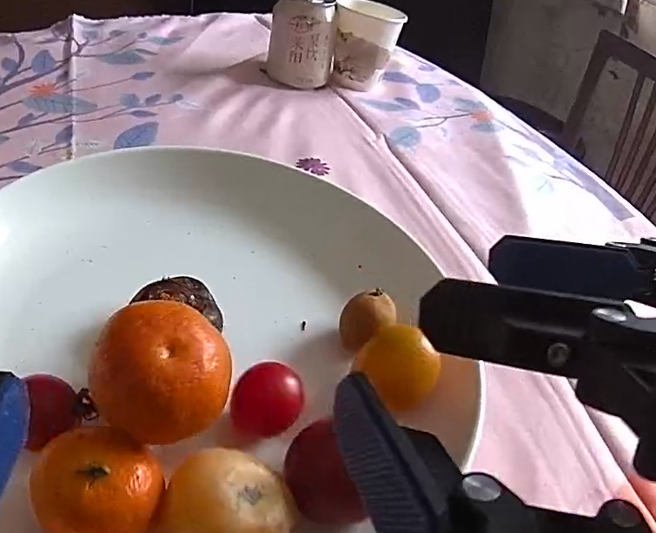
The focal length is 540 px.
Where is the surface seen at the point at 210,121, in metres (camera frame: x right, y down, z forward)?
(-0.094, -0.120, 0.421)

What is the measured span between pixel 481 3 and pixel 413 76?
1134 millimetres

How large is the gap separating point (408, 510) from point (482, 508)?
0.013 m

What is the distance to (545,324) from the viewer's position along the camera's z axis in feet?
0.378

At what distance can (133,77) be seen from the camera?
0.458m

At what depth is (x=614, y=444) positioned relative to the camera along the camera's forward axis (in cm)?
25.5

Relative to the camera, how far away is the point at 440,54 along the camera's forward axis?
149.4 cm

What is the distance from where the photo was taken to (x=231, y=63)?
0.526 meters

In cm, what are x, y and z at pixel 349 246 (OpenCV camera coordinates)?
(1.2, -1.1, 30.2)

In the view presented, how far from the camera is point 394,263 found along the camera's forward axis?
0.948 ft

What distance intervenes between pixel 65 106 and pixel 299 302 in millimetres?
285

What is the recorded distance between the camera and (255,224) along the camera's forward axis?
1.000ft

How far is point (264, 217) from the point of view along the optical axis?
307mm

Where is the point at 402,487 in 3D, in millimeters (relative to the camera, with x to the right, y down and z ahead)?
(15, 37, 87)

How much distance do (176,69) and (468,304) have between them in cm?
45.4

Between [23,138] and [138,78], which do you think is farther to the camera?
[138,78]

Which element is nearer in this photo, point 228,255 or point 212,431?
point 212,431

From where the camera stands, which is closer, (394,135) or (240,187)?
(240,187)

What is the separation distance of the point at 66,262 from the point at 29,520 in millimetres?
141

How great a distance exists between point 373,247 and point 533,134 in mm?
321

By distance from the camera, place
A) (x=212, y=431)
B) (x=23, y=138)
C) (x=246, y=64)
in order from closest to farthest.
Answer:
(x=212, y=431) < (x=23, y=138) < (x=246, y=64)

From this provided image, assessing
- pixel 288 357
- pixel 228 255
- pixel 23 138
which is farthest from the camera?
pixel 23 138

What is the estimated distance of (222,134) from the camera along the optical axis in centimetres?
40.8
